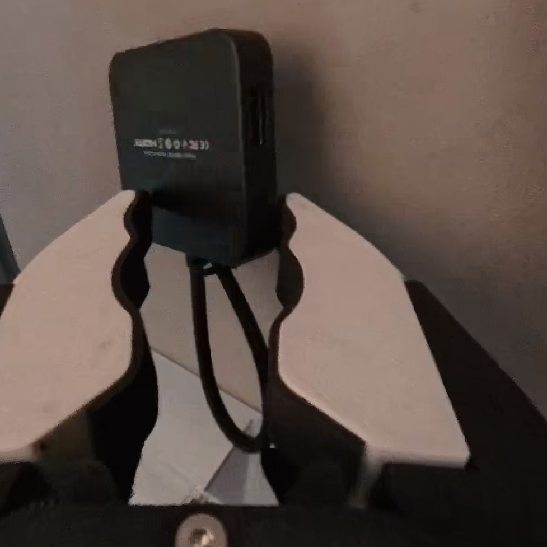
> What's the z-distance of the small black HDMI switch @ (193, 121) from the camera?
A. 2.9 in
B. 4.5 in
B
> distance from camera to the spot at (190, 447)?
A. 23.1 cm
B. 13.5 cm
A
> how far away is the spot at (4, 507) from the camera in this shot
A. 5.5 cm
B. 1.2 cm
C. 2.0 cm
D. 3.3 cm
A
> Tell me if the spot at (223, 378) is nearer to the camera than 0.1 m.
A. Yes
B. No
B
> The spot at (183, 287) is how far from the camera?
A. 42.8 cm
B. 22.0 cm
B
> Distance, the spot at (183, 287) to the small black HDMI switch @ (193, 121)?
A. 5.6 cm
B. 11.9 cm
B
